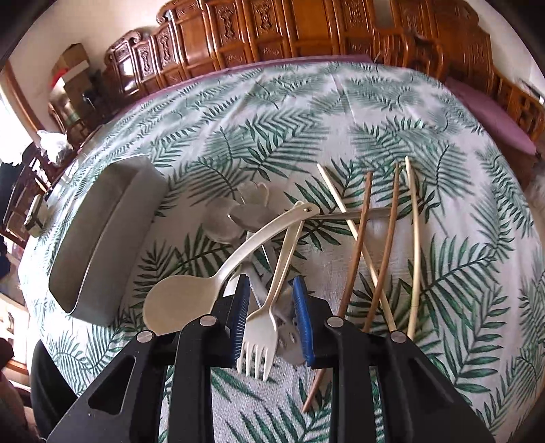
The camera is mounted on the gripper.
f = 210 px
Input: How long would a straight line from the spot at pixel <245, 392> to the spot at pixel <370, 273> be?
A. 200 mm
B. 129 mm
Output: B.
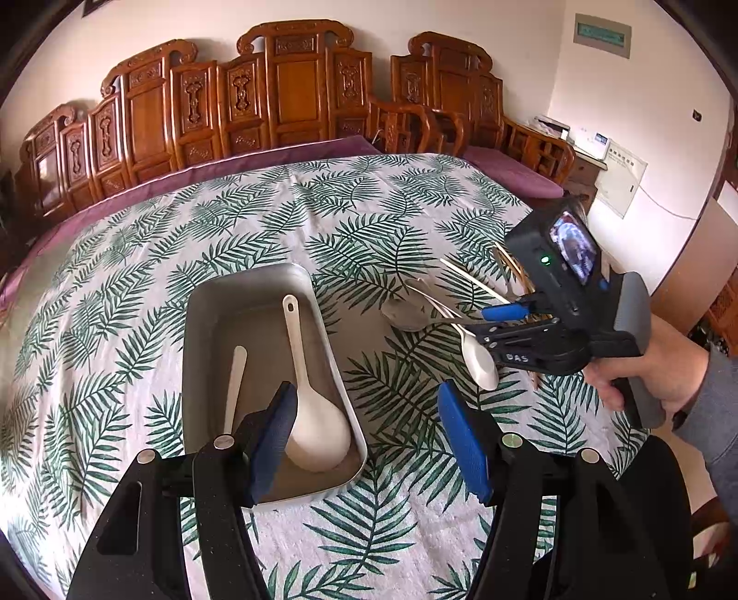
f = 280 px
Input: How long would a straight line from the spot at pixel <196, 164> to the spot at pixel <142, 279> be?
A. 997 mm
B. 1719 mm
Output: A.
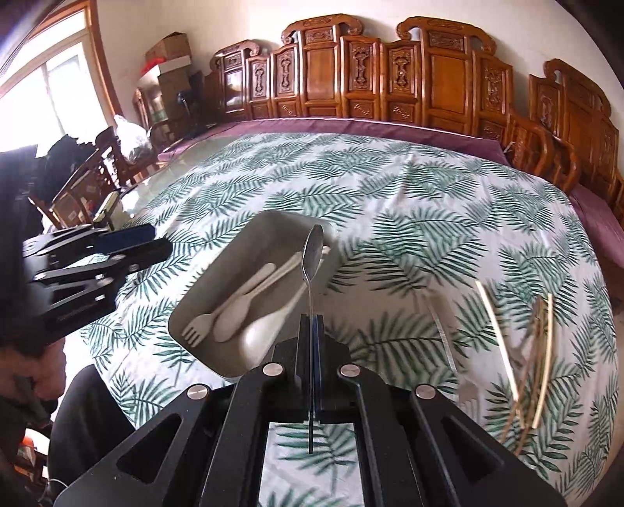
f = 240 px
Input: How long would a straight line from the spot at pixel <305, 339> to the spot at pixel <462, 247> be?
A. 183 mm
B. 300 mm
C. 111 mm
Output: B.
